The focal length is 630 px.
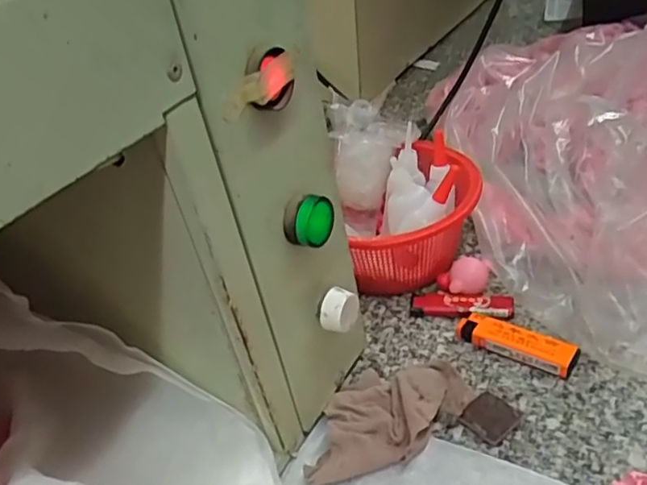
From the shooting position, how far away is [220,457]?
35.9 cm

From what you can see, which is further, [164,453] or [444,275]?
[444,275]

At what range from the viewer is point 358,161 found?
0.500 m

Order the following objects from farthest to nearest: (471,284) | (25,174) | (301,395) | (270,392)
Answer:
1. (471,284)
2. (301,395)
3. (270,392)
4. (25,174)

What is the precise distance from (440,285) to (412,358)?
0.234 feet

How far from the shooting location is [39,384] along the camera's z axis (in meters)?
0.417

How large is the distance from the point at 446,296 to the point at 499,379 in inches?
3.04

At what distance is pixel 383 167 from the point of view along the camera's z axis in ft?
1.658

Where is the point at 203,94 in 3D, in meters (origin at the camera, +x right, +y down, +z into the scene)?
(-0.050, -0.061, 0.261)

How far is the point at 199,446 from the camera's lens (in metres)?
0.367

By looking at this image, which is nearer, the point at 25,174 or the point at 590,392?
the point at 25,174

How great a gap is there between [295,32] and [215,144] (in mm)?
75

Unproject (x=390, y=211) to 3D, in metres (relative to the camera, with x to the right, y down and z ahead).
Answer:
(0.053, -0.024, 0.491)

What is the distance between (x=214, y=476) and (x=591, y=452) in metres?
0.215

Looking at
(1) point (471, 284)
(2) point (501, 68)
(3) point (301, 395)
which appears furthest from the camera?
(2) point (501, 68)

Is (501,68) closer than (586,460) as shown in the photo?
No

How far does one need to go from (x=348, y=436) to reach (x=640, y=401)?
0.597 feet

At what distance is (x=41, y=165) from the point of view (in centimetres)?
20.5

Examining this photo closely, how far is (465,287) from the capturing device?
18.40 inches

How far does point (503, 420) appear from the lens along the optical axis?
0.377m

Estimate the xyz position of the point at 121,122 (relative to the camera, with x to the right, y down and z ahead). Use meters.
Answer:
(-0.072, -0.043, 0.227)

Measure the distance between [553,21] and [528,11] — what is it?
62 millimetres

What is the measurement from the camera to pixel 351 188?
509 mm
